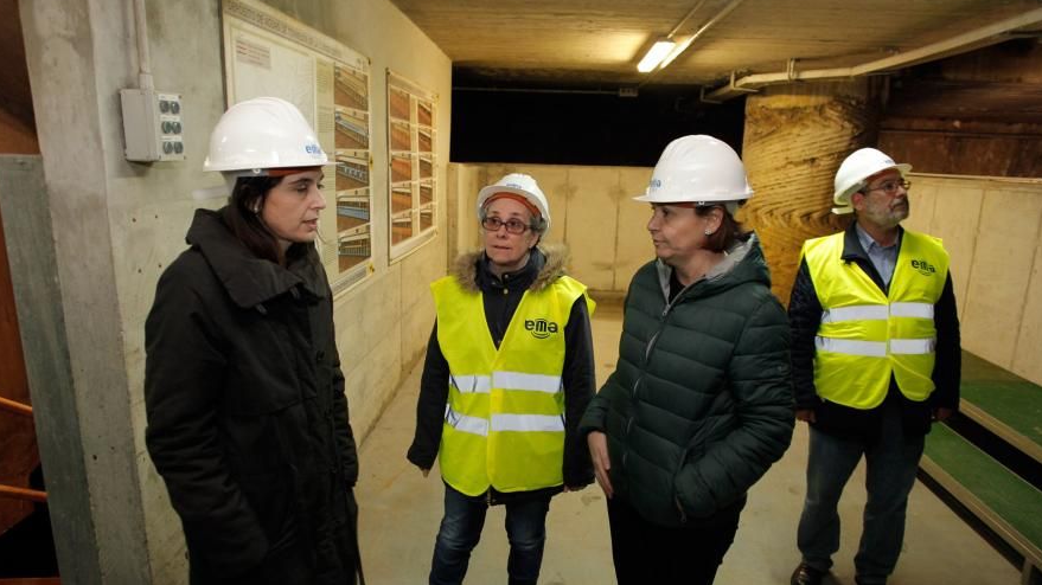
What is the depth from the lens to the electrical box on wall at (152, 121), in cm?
155.5
